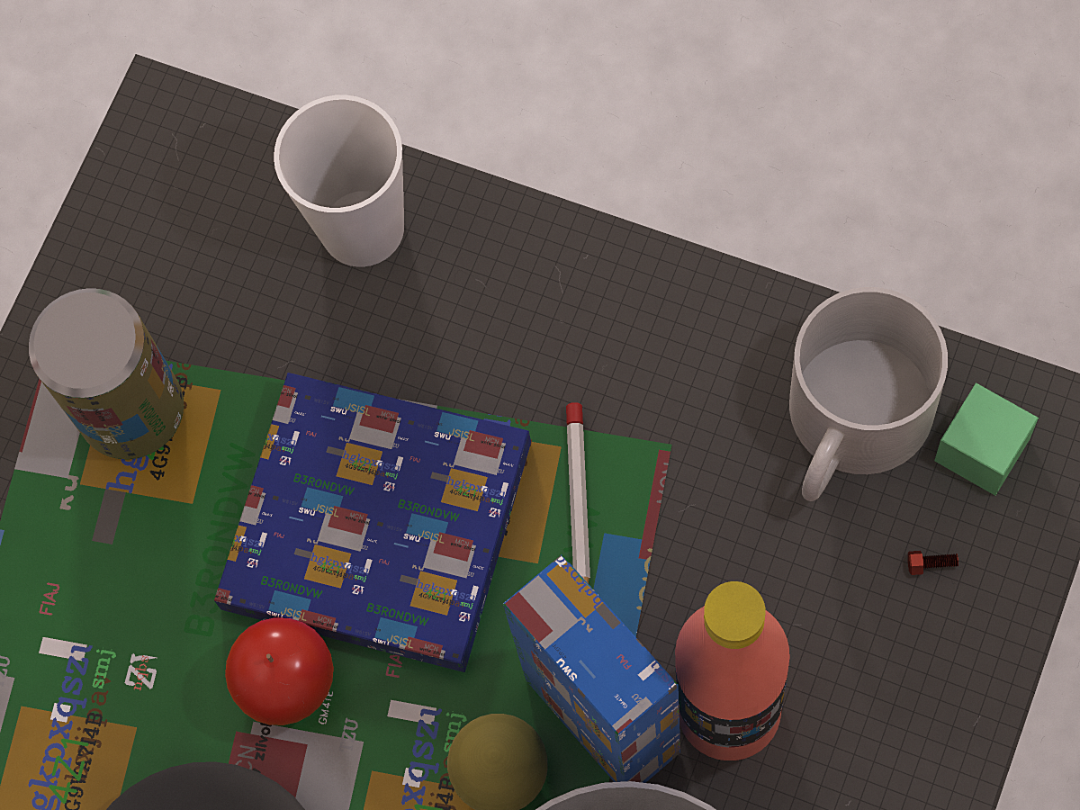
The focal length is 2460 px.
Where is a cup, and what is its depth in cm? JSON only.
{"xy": [345, 172], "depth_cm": 151.3}
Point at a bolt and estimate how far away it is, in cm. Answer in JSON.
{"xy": [929, 562], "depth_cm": 143.1}
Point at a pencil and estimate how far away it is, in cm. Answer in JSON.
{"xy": [578, 490], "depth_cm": 145.8}
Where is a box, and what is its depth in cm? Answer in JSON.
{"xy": [595, 674], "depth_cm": 124.5}
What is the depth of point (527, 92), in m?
2.557
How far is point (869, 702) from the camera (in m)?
1.416
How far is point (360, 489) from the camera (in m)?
1.451
